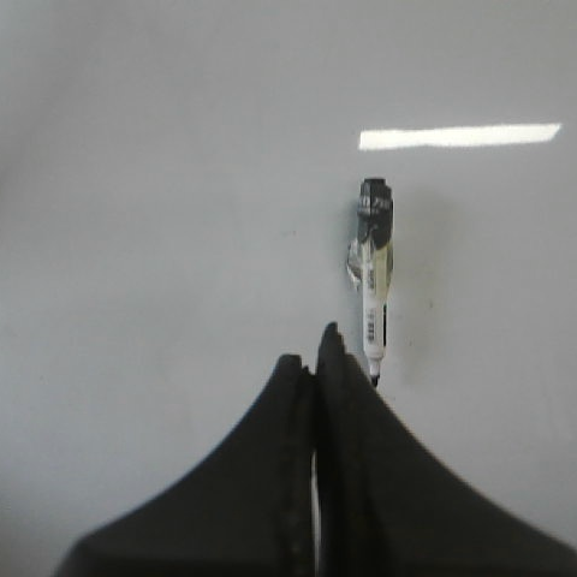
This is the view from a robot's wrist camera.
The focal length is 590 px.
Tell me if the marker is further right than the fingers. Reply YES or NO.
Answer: YES
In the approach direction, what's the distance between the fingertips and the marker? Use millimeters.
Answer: 236
